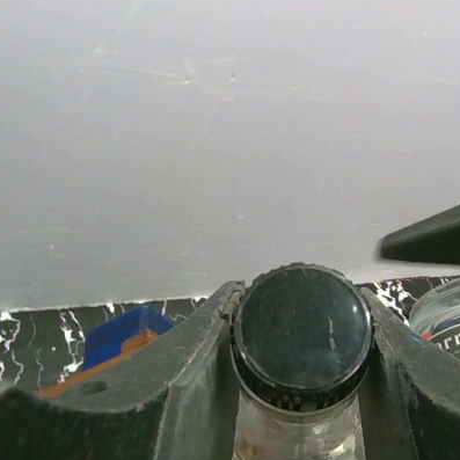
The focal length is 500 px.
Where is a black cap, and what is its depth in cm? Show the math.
Position in the image: (302, 326)
Edge pixels: (286, 409), (317, 265)
Apparent span = sqrt((317 - 286)**2 + (409 - 265)**2) = 147 px
True span ~ 3.1 cm
Distance = focal length * true span / apparent span = 500 * 3.1 / 147 = 10.5 cm
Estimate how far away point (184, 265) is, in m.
0.583
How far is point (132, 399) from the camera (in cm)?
6.8
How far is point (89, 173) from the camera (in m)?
0.460
